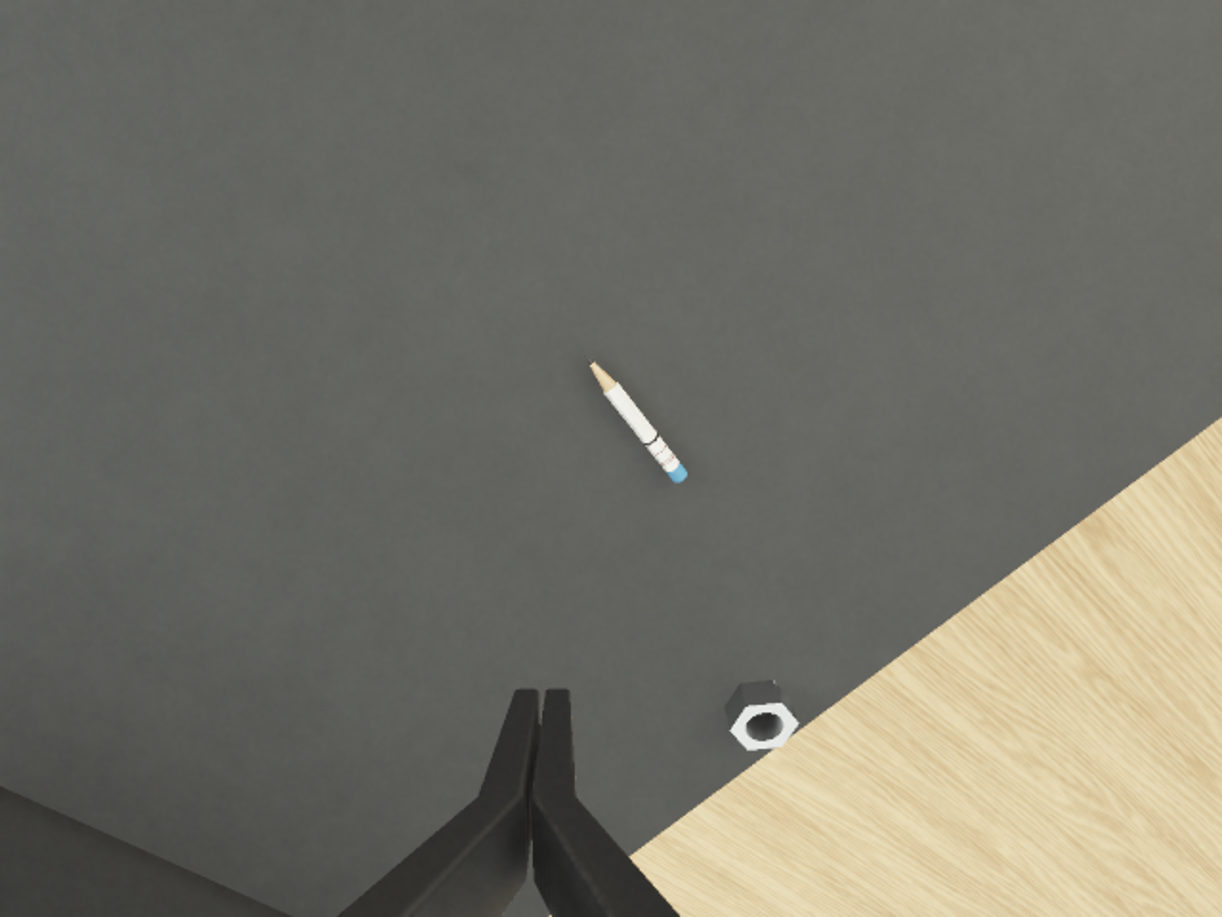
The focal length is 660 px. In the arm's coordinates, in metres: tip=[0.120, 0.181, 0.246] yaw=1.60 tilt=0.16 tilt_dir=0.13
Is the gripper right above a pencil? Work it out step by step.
Pencil: pixel (638, 425)
Going straight down, the gripper lands at: (574, 344)
Error right in the picture ≈ 0.033 m
Error up in the picture ≈ -0.040 m
Picture right, in the arm's axes = (cos(yaw), sin(yaw)) = (cos(1.60), sin(1.60)) = (-0.029, 1.000)
Picture up, in the arm's axes = (-sin(yaw), cos(yaw)) = (-1.000, -0.029)
Move = error right × picture right + error up × picture up = 0.033 × (-0.029, 1.000) + (-0.040) × (-1.000, -0.029) = (0.039, 0.034) m
Target = tip + move = (0.120, 0.181) + (0.039, 0.034) = (0.159, 0.215) m
Distance to move = √(0.039² + 0.034²) = 0.052 m
Lined up (within 0.02 m)? 0.052 ≥ 0.02, so no
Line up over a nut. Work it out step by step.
Nut: pixel (764, 725)
Going straight down, the gripper lands at: (574, 344)
Error right in the picture ≈ 0.122 m
Error up in the picture ≈ -0.257 m
Picture right, in the arm's axes = (cos(yaw), sin(yaw)) = (cos(1.60), sin(1.60)) = (-0.029, 1.000)
Picture up, in the arm's axes = (-sin(yaw), cos(yaw)) = (-1.000, -0.029)
Move = error right × picture right + error up × picture up = 0.122 × (-0.029, 1.000) + (-0.257) × (-1.000, -0.029) = (0.253, 0.129) m
Target = tip + move = (0.120, 0.181) + (0.253, 0.129) = (0.373, 0.310) m
Distance to move = √(0.253² + 0.129²) = 0.284 m
Already lined up (within 0.02 m)? 0.284 ≥ 0.02, so no
